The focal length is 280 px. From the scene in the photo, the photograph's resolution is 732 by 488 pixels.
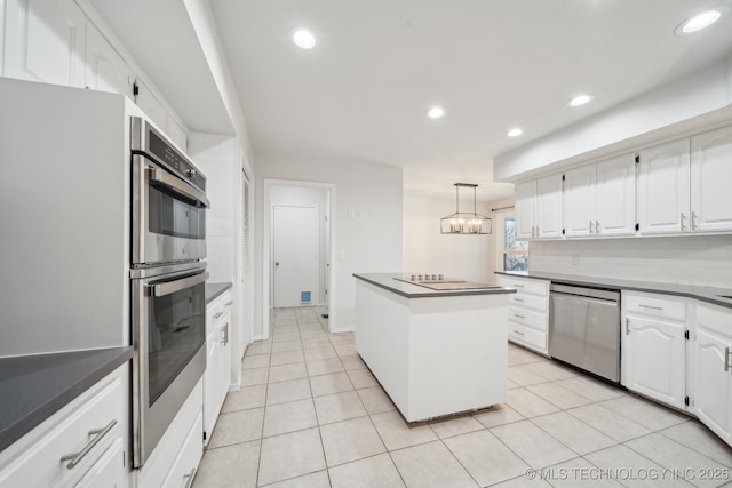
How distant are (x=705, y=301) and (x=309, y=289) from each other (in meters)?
5.14

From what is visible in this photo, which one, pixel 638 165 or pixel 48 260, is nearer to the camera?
pixel 48 260

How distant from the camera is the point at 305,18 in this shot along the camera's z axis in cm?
154

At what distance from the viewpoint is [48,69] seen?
3.01 ft

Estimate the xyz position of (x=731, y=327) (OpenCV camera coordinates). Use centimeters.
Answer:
(215, 49, 164)

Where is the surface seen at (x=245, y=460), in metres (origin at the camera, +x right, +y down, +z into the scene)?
(-0.69, 1.23, 1.60)

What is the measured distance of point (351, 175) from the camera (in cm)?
415

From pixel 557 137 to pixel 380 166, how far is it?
2242 mm

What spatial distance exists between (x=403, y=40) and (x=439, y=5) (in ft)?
0.98

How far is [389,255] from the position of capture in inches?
171

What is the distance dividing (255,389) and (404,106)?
280cm

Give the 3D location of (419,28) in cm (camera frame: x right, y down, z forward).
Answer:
(30, -123, 159)

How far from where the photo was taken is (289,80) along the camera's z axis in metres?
2.13

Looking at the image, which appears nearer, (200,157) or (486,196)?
(200,157)

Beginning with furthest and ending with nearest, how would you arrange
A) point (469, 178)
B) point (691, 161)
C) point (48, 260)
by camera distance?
point (469, 178), point (691, 161), point (48, 260)

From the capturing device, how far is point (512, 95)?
2295 mm

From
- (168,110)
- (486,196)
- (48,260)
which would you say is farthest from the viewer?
(486,196)

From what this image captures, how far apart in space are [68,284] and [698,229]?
372 centimetres

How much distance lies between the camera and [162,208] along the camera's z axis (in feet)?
3.26

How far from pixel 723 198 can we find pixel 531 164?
1526 mm

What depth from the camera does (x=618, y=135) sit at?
2.42 m

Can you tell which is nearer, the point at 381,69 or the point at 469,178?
the point at 381,69

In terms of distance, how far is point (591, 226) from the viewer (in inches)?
115
